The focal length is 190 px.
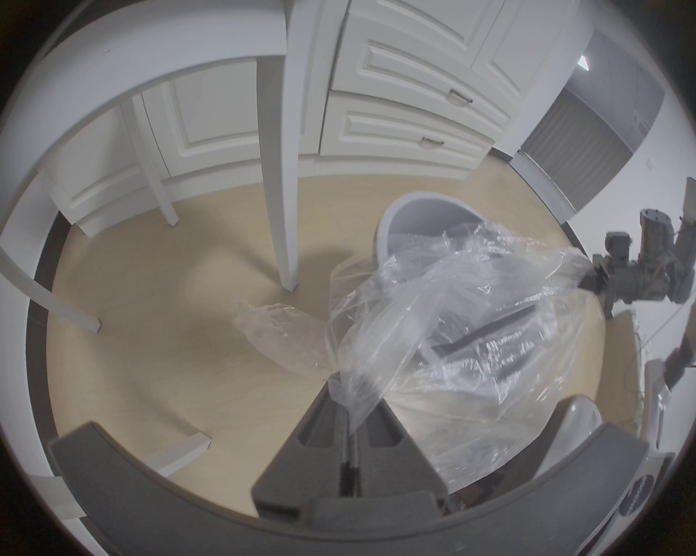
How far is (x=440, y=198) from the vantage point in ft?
0.70

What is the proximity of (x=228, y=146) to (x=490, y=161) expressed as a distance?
1975 millimetres

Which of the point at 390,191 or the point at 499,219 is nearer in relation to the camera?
the point at 390,191

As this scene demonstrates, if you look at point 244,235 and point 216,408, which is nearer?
point 216,408

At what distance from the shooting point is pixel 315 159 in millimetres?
485

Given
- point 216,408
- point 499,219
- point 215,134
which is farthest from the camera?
point 499,219

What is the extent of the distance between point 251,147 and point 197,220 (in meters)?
0.23

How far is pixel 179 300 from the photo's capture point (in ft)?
0.98

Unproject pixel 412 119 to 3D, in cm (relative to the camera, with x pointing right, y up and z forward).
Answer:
(19.2, 47.3, 43.9)

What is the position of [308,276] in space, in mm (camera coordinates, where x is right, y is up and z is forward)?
(-83, 5, 388)

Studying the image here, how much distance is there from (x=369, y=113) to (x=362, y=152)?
0.12 meters

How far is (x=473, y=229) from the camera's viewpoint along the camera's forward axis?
19.7cm

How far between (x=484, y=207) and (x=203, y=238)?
3.547 feet

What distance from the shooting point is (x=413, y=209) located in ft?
0.66

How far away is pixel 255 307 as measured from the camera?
1.087 feet

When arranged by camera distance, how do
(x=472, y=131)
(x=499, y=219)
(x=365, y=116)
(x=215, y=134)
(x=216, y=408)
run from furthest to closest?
1. (x=499, y=219)
2. (x=472, y=131)
3. (x=365, y=116)
4. (x=215, y=134)
5. (x=216, y=408)

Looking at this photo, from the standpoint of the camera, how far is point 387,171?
0.62m

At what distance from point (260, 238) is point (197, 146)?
277 millimetres

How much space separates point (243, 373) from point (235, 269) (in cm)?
20.8

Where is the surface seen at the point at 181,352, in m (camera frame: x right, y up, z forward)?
(-0.306, -0.135, 0.260)

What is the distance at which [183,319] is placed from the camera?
0.938ft

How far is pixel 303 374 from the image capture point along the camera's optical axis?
29.9 cm

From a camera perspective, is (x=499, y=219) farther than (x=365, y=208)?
Yes
